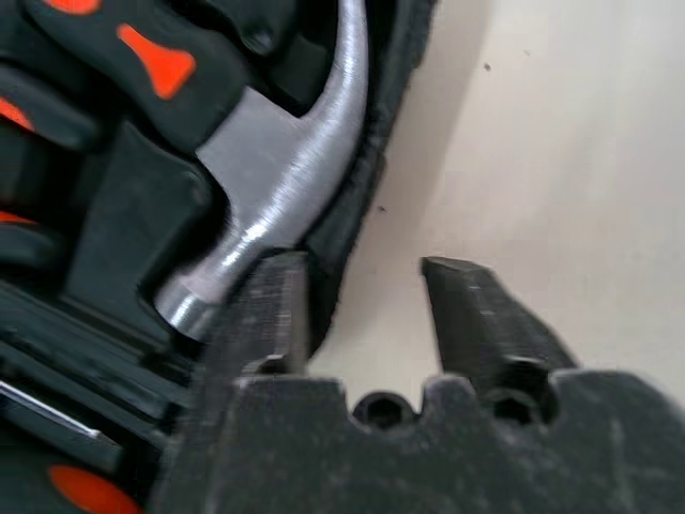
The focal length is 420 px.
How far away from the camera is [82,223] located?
11.3 cm

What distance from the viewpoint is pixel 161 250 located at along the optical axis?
0.104 meters

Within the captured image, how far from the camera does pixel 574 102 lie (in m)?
0.118

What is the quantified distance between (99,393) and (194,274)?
0.044 m

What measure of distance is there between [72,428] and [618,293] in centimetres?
15.6

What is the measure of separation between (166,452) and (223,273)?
5.4 cm

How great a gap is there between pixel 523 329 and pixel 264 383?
45mm

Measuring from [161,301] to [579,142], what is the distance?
0.121 m

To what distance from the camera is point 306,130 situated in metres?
0.098

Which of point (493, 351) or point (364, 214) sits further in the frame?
point (364, 214)

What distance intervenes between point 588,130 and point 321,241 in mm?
81

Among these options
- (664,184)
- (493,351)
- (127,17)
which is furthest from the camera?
(664,184)

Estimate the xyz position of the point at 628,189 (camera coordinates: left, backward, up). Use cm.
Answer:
(-8.0, -11.6, 1.8)

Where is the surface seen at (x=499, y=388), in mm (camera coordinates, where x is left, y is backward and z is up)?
(-26, -69, -22)

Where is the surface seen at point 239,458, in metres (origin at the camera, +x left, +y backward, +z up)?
(0.012, -0.053, -0.026)

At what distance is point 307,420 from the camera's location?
0.188 ft

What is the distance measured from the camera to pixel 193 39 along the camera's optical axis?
91 millimetres

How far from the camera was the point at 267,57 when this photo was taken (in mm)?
102

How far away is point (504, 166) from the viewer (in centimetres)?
12.1

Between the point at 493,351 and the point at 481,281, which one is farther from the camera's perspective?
the point at 481,281

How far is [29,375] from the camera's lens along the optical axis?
0.385 ft

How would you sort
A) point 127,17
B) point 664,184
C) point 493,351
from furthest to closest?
point 664,184 > point 127,17 > point 493,351

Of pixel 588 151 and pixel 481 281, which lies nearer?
pixel 481 281
